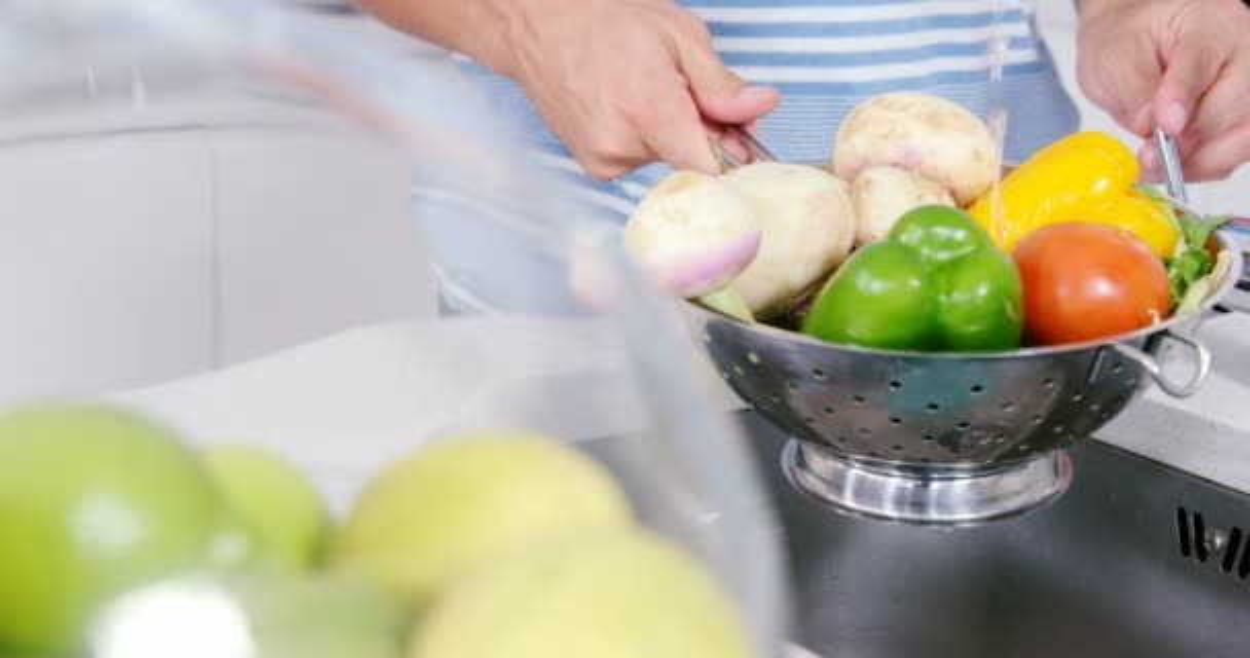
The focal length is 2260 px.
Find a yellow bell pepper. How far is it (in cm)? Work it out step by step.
Pixel: (1076, 194)
Edge pixels: (969, 208), (1152, 200)
Size in the image = √((1152 − 969)² + (208 − 200)²) = 183 px
Physical size ≈ 8.6 cm
Depth = focal length × physical size ÷ size in the image = 2260 × 8.6 ÷ 183 = 106.2 cm
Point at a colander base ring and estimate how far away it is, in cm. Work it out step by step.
Pixel: (926, 488)
Edge pixels: (790, 482), (1061, 494)
Size in the image = √((1061 − 790)² + (494 − 482)²) = 271 px
Physical size ≈ 11.4 cm
Depth = focal length × physical size ÷ size in the image = 2260 × 11.4 ÷ 271 = 95.1 cm
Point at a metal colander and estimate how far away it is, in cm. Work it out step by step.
Pixel: (948, 410)
Edge pixels: (747, 401), (1199, 385)
Size in the image = √((1199 − 747)² + (401 − 385)²) = 452 px
Physical size ≈ 18.3 cm
Depth = focal length × physical size ÷ size in the image = 2260 × 18.3 ÷ 452 = 91.5 cm
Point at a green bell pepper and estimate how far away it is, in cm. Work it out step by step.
Pixel: (924, 290)
Edge pixels: (813, 303), (1018, 278)
Size in the image = √((1018 − 813)² + (303 − 278)²) = 207 px
Physical size ≈ 8.5 cm
Depth = focal length × physical size ÷ size in the image = 2260 × 8.5 ÷ 207 = 92.8 cm
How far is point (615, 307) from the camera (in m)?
0.57
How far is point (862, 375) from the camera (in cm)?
89.2
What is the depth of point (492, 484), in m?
0.56
